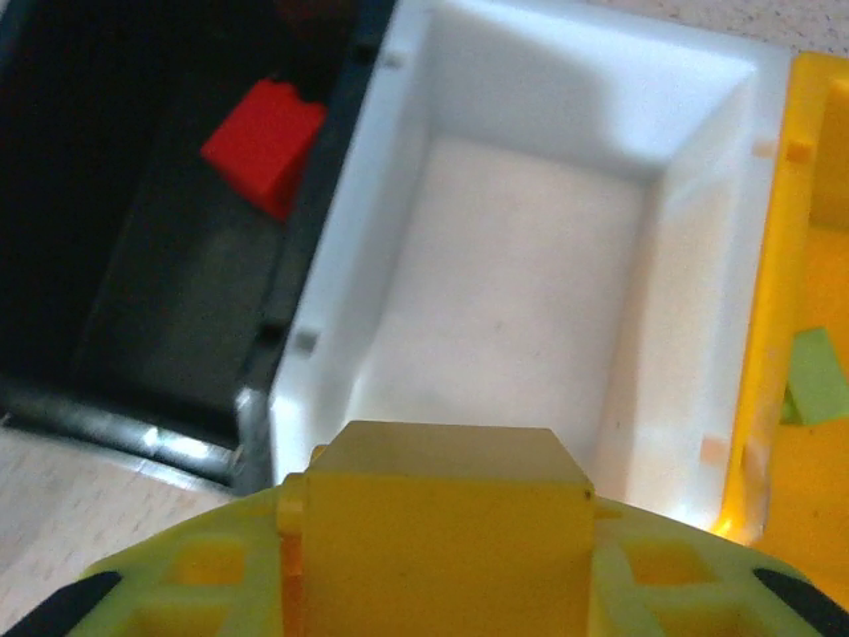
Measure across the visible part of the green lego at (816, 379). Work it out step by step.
True size: about 3.3 cm
Edge pixels: (816, 329), (816, 424)
Size in pixels = 424 - 329 = 95 px
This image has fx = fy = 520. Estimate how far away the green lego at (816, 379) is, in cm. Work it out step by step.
Distance from the camera = focal length * true size / size in pixels = 520 * 3.3 / 95 = 18.1 cm
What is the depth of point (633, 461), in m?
0.168
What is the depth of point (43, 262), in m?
0.190
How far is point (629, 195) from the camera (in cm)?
22.8
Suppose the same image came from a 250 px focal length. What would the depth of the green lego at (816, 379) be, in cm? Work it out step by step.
Distance from the camera = focal length * true size / size in pixels = 250 * 3.3 / 95 = 8.7 cm
